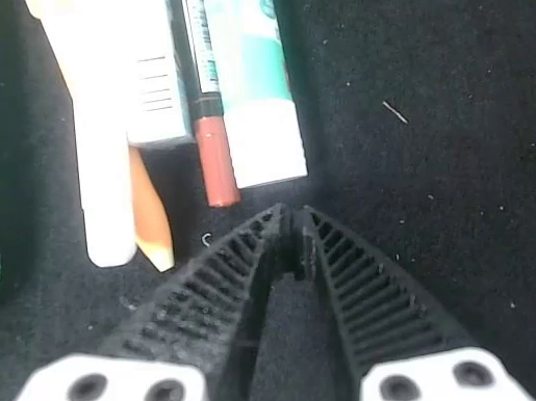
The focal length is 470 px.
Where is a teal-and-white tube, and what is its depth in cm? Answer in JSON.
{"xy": [260, 110], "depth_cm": 12.6}
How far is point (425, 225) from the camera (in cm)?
13.8
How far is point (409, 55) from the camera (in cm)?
14.2
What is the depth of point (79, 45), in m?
0.132
